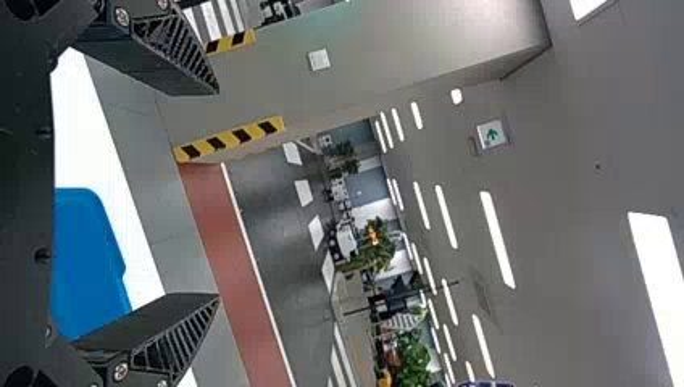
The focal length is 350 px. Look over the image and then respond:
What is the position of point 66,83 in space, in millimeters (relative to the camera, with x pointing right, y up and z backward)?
(-459, 179, -569)

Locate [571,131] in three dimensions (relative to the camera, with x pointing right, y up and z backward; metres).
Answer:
(1.553, 0.419, -2.408)

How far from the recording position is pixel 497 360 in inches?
247.66

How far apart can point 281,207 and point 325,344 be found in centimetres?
218.7

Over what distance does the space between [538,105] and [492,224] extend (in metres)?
2.031

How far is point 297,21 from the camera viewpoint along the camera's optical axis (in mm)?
2385

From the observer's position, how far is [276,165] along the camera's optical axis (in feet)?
19.513

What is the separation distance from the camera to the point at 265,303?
3.380 m

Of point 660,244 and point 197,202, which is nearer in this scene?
point 660,244

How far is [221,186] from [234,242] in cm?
54.2

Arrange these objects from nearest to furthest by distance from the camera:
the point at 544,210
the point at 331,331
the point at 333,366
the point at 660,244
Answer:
the point at 660,244, the point at 544,210, the point at 333,366, the point at 331,331

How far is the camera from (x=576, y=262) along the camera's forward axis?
2.871 meters

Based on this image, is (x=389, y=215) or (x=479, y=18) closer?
(x=479, y=18)

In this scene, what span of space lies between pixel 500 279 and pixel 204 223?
4.081 metres

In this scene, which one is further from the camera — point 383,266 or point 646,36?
point 383,266

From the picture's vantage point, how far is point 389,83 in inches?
93.41

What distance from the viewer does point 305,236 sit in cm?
656.8

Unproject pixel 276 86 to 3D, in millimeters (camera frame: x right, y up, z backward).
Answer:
(-484, 724, -2396)

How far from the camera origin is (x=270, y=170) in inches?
211.72

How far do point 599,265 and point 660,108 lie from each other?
1.337 m

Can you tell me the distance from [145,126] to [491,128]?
2.861 metres

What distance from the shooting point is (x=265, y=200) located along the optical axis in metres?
4.564

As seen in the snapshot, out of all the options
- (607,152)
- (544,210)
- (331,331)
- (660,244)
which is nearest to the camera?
(660,244)
